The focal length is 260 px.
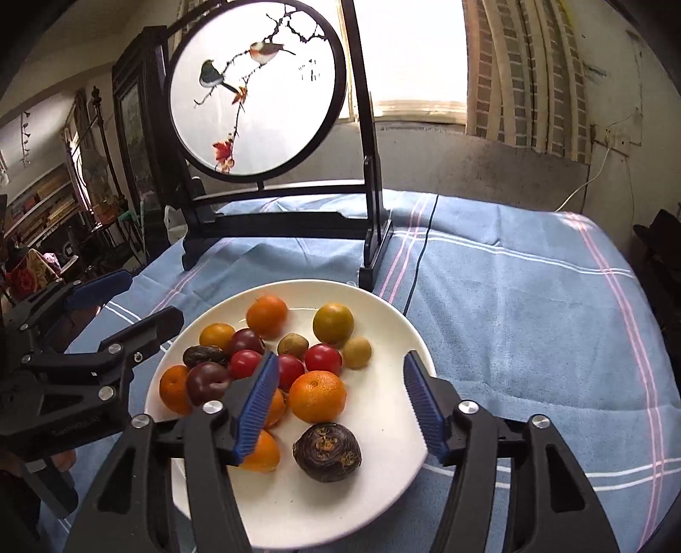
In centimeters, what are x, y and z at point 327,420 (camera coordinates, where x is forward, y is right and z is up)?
(16.8, -1.1, -9.2)

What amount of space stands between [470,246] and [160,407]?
43.4cm

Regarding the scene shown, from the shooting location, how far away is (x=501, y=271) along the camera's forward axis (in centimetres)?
30.3

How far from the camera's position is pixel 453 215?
0.43 meters

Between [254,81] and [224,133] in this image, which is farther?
[224,133]

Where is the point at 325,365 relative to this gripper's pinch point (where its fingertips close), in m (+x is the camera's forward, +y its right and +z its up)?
(0.074, -0.015, -0.024)

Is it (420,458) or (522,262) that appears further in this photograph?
(522,262)

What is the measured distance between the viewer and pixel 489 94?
1.711 ft

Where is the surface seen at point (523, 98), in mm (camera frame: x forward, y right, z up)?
(443, 501, 527)

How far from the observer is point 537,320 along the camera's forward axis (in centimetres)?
22.9

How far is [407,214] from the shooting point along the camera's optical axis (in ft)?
1.43

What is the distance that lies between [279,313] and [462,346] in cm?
17.9

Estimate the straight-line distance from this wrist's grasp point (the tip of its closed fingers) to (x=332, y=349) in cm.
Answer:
8.2

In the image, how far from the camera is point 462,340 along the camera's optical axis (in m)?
0.23

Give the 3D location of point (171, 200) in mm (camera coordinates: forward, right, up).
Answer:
(1225, -991, 515)

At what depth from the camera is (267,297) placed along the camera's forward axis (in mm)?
255

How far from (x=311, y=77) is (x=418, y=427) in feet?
1.22

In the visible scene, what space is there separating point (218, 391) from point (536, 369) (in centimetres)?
27.0

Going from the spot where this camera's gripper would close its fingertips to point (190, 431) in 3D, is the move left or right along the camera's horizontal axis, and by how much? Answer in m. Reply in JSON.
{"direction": "left", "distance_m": 0.046}

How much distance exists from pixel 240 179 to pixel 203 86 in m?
0.17

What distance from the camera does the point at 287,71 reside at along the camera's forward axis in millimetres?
236

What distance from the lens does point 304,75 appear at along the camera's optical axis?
0.782ft

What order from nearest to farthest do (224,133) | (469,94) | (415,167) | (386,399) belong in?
(386,399), (224,133), (469,94), (415,167)

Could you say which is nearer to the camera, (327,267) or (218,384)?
(218,384)

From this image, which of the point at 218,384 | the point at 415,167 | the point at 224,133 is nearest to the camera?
the point at 218,384

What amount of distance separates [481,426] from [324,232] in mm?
333

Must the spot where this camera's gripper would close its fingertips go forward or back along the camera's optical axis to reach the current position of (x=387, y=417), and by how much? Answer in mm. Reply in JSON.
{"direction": "forward", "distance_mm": 51}
